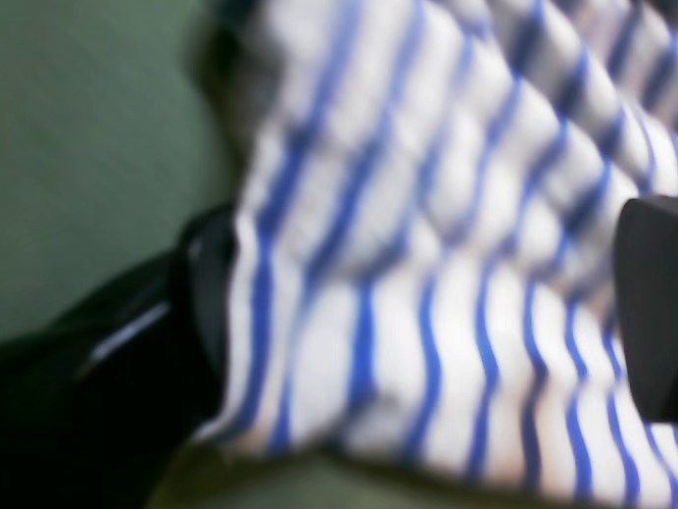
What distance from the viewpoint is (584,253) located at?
0.423 ft

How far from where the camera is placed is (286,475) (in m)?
0.120

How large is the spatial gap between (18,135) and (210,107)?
3.6cm

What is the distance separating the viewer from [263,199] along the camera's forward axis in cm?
12.7

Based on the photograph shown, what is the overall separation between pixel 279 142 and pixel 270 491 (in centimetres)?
8.0

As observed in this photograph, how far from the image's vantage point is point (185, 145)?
0.426ft

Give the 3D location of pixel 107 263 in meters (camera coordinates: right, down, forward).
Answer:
(-0.046, 0.002, 0.121)

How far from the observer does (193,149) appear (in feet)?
0.426

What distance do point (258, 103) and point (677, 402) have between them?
0.110 m

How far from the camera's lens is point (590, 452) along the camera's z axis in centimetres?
13.4

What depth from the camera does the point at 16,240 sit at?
0.117m

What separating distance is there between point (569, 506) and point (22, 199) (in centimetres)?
15.2

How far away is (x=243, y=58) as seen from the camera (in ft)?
0.446

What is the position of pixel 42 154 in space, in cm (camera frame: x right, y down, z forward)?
(-5.7, -2.0, 12.1)

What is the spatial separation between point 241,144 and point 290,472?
0.075 m

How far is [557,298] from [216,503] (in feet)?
0.301

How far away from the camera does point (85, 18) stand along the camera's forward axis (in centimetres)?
12.8

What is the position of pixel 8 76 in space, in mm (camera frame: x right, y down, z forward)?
(-64, -35, 122)
